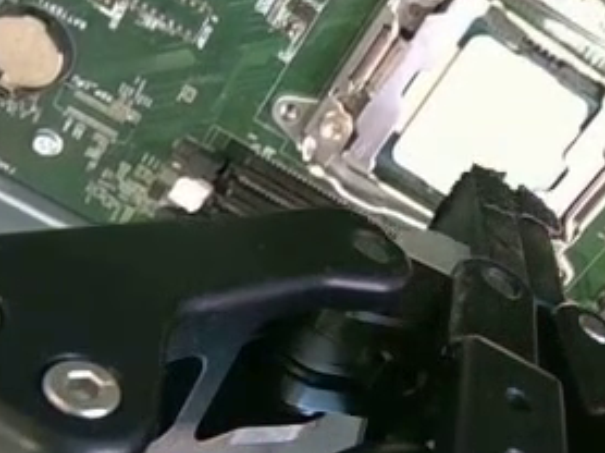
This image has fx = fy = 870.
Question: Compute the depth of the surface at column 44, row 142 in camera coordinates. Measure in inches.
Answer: It's about 10.1 in away.

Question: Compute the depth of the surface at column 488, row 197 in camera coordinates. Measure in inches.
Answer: It's about 5.8 in away.

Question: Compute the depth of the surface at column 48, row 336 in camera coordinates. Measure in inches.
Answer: It's about 3.0 in away.

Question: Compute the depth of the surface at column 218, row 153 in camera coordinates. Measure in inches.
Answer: It's about 9.8 in away.

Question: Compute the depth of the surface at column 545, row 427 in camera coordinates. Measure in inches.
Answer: It's about 3.4 in away.

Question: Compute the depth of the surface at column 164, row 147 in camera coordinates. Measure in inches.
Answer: It's about 10.0 in away.

